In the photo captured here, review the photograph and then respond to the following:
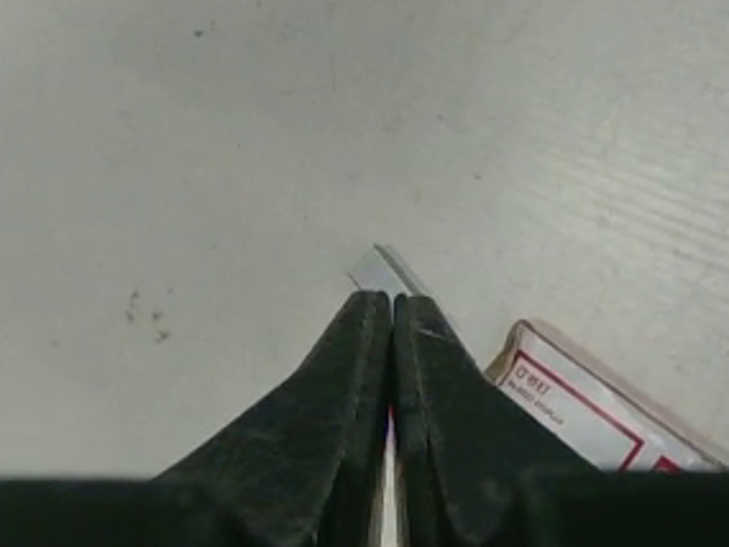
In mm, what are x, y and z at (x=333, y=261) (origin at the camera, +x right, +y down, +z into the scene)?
(-9, -4, 323)

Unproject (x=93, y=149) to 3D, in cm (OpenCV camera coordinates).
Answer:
(-9.9, -4.6, 37.3)

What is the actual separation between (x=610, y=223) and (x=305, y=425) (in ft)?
0.68

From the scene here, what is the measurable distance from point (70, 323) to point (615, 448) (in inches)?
7.85

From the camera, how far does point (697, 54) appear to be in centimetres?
28.1

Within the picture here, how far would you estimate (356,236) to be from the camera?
0.32m

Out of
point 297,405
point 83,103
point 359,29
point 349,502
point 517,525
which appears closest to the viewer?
point 517,525

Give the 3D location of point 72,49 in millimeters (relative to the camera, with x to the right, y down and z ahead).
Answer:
(-111, -86, 384)

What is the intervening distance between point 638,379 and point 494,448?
0.20 m

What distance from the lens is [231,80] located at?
1.148 feet

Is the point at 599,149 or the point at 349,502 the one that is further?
the point at 599,149

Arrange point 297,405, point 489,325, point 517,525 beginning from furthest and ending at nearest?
point 489,325
point 297,405
point 517,525

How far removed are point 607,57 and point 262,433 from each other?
230 mm

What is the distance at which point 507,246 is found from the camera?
0.977ft

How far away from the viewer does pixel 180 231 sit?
35.0 cm

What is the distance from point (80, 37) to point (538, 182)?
7.61 inches

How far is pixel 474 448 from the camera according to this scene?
0.288 feet

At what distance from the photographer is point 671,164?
280 mm

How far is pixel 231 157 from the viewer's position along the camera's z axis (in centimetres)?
34.5

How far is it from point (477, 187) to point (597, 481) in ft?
0.90

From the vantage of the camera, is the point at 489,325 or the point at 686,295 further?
the point at 489,325

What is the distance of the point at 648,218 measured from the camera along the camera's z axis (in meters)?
0.28

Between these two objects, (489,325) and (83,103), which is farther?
(83,103)
